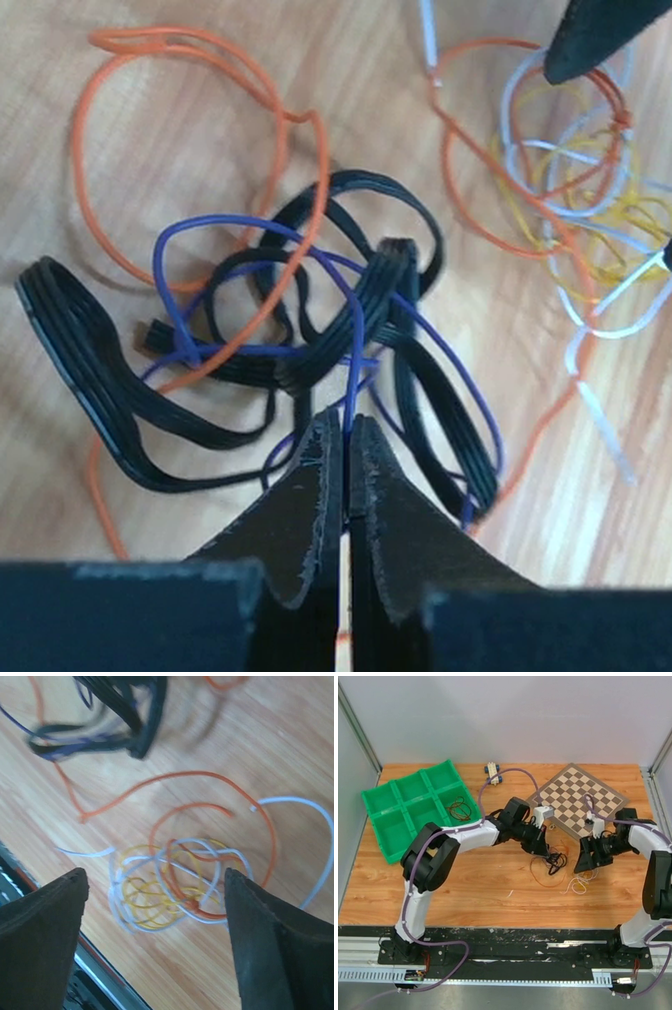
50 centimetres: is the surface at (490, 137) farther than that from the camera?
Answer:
no
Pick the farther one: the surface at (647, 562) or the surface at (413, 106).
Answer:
surface at (647, 562)
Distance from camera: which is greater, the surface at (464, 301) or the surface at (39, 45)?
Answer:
surface at (464, 301)
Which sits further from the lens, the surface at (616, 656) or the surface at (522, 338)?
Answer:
surface at (522, 338)
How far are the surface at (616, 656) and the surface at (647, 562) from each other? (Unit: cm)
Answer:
29.4
